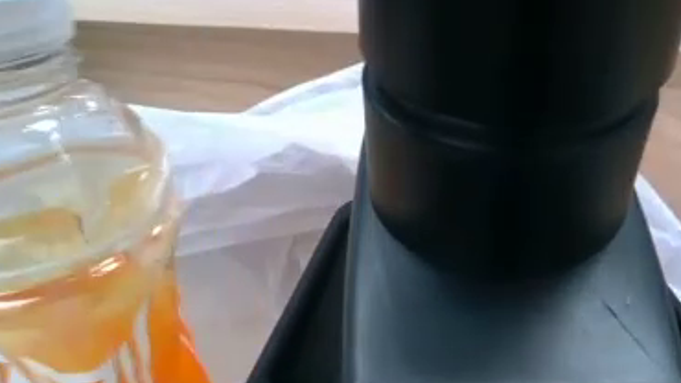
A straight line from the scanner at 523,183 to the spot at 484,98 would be 1.1 cm long.
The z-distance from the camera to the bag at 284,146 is 22.9 cm.
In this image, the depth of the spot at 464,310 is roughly 7.0 cm.
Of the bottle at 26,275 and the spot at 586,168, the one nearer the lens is the spot at 586,168.
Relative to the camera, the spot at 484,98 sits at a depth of 5.8 cm.
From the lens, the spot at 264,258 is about 36.0 cm away.
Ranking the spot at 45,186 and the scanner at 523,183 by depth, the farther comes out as the spot at 45,186.
